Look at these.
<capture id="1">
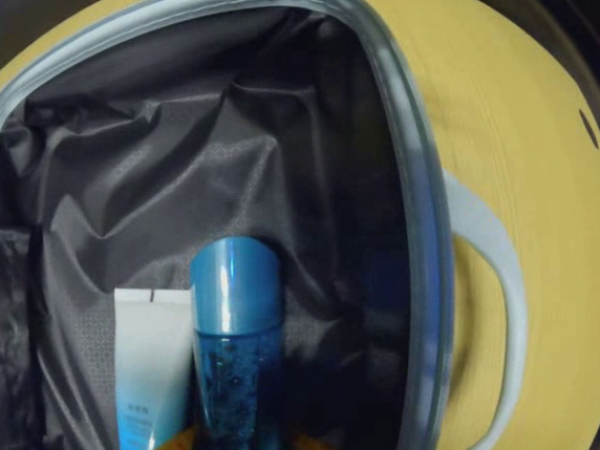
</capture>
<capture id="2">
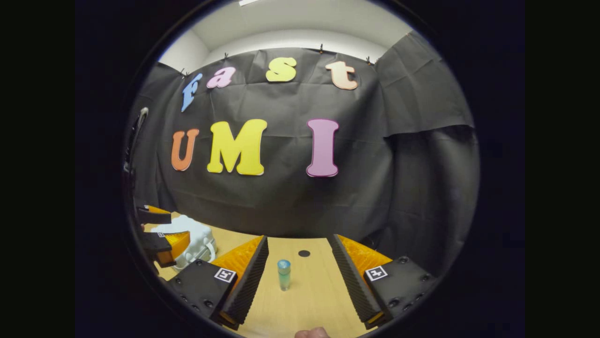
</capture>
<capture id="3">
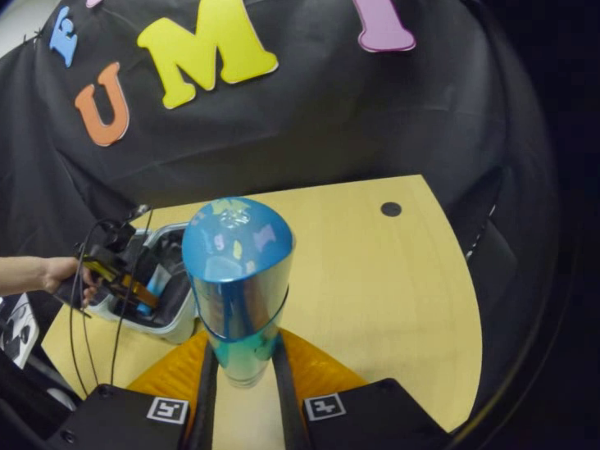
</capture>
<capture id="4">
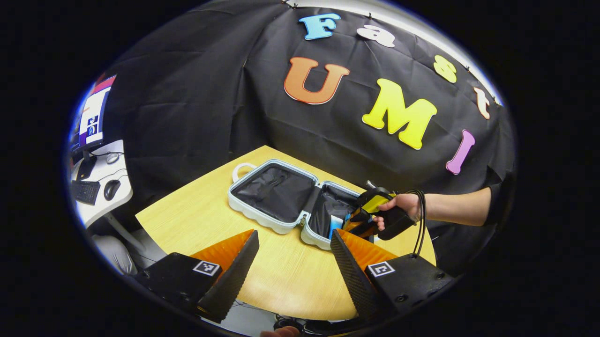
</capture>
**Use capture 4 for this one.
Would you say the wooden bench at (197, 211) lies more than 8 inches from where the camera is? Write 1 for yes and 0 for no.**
1

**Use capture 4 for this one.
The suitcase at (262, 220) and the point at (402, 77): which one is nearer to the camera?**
The suitcase at (262, 220).

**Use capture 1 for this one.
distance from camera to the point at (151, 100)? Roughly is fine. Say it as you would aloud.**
Eight inches.

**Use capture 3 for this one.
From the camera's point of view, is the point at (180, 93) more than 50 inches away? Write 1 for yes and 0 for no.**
0

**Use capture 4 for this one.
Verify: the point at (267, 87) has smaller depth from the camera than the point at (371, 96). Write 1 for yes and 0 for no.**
0

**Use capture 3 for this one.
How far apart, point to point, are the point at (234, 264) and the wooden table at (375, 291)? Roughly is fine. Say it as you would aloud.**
Sixteen inches.

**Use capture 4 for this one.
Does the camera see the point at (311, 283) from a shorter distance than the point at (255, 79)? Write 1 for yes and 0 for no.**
1

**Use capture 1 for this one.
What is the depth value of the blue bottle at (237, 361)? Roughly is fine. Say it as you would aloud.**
Five inches.

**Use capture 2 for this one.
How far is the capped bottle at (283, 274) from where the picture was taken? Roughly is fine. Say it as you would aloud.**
Eleven inches.

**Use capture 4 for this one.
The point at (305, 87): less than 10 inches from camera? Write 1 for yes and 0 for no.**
0

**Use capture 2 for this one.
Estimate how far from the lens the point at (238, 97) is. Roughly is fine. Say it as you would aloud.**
Twenty-seven inches.

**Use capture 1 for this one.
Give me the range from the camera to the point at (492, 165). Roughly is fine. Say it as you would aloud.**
Seven inches.

